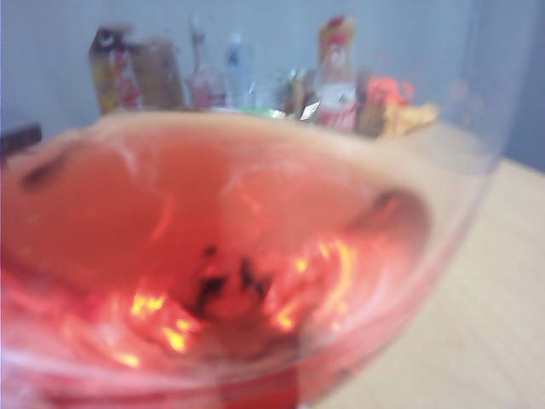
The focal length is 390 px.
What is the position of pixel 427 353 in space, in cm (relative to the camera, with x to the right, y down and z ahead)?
(14.1, 14.0, 36.4)

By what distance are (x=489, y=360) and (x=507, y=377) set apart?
0.067ft

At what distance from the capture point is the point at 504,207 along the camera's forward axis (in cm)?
59.7

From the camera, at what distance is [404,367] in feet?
1.157

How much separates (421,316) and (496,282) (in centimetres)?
10.8

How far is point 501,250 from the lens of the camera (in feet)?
1.628

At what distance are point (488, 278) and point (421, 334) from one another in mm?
129

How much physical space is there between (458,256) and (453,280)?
0.055 metres

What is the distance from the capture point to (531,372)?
33.2 centimetres

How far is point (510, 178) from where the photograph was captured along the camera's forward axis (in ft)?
2.257

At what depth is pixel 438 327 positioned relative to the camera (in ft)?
1.283

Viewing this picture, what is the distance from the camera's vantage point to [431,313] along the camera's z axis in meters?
0.410

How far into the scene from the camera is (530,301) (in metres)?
0.411

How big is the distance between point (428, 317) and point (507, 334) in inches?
2.82

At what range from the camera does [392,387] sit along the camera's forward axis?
1.100 feet

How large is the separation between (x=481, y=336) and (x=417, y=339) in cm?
6.0

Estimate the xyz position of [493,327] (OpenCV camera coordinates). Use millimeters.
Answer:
(213, 122, 383)

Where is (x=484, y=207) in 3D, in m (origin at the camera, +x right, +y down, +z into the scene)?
(0.322, 0.007, 0.603)
